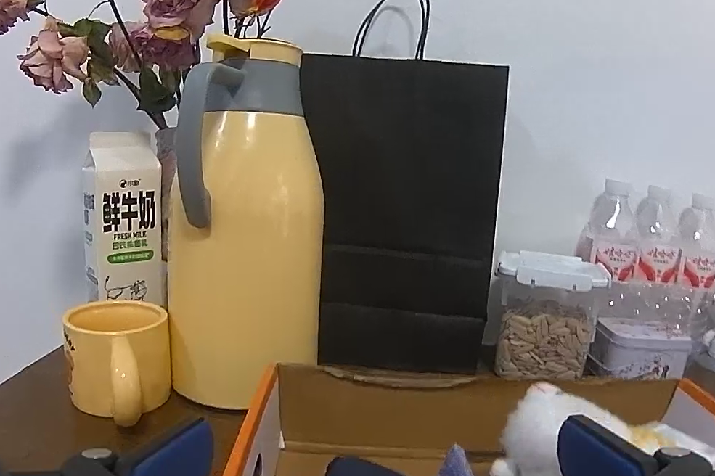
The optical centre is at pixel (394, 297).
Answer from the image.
What is the position of the yellow thermos jug in cm, measured from the camera along the axes x right, y down, z forward? -> (-11.3, -3.3, 42.3)
